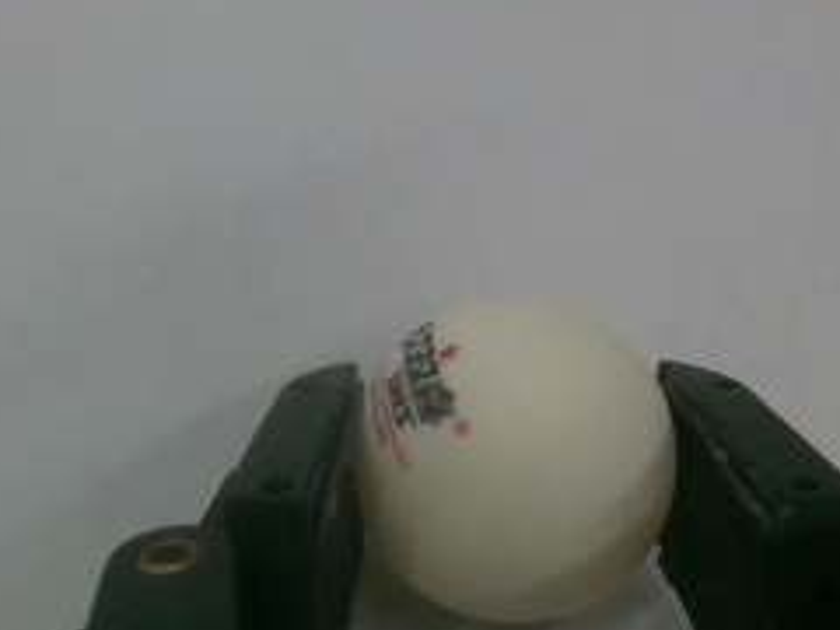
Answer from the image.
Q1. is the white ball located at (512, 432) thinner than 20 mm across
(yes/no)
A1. No.

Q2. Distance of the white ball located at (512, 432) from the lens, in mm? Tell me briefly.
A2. About 74 mm from the camera.

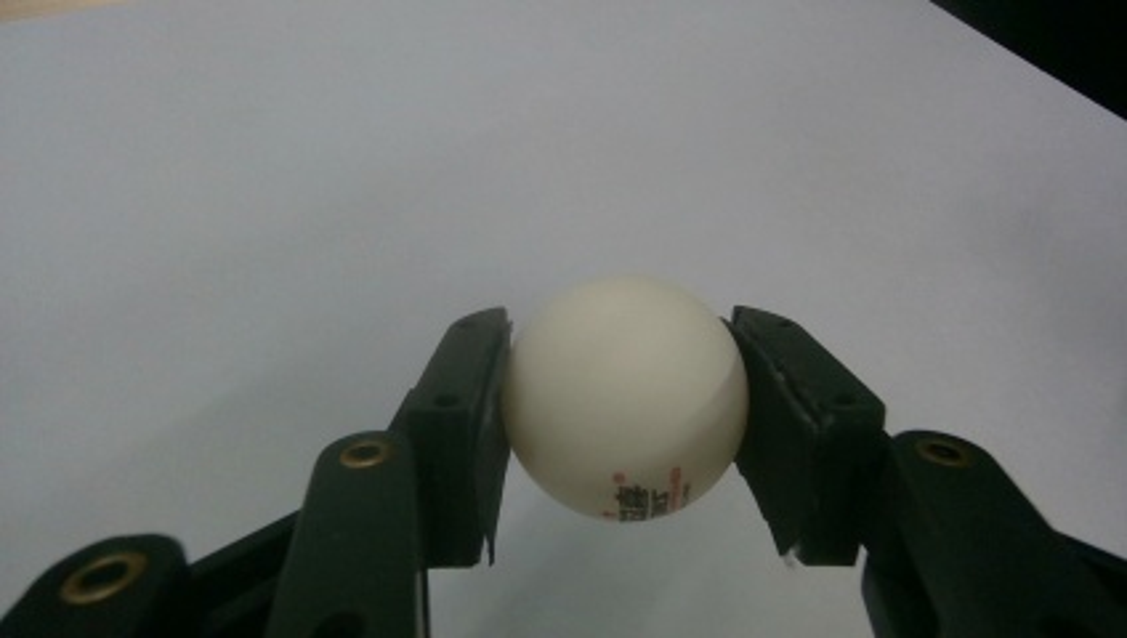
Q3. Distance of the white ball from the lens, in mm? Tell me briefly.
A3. About 67 mm from the camera.

